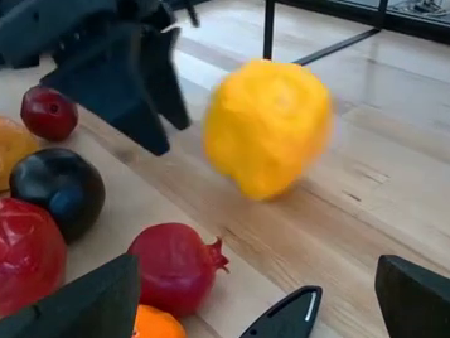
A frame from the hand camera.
[INFO] the yellow fruit at pixel (269,112) width estimate (cm): 8.1
[INFO] the yellow fruit at pixel (269,112) depth (from camera) (cm): 23.0
